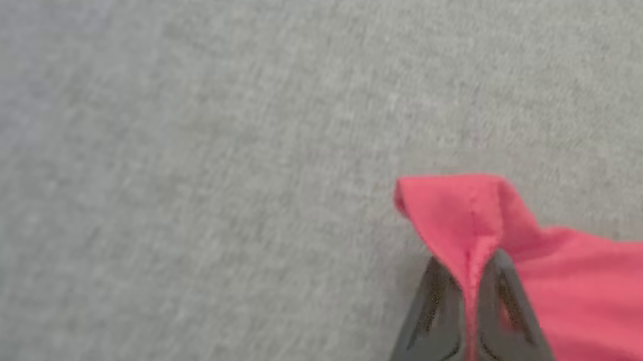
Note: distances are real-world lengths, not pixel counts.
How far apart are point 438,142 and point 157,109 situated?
2.26 inches

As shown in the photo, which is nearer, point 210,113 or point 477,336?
point 477,336

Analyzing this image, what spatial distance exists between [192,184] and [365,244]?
33 mm

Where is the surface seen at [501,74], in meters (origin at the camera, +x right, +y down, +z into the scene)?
(0.047, -0.029, 0.142)

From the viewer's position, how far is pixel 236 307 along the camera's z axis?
9.8 centimetres

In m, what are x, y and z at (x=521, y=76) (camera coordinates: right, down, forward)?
(0.053, -0.029, 0.143)

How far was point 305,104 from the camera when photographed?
12.4cm

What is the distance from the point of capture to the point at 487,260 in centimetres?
9.0

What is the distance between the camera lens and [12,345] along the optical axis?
0.091 meters

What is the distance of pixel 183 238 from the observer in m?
0.104

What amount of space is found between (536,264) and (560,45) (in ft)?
0.273

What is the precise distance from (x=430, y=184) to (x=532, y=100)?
0.059m

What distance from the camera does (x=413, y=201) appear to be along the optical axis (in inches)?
3.79

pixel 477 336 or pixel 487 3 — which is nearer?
pixel 477 336

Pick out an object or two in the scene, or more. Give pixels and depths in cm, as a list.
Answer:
- grey cushion (86,127): 11.3 cm

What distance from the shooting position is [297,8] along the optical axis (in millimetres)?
142

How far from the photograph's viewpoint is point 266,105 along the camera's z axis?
0.402 feet

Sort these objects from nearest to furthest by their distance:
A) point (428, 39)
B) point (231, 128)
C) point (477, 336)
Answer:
point (477, 336), point (231, 128), point (428, 39)
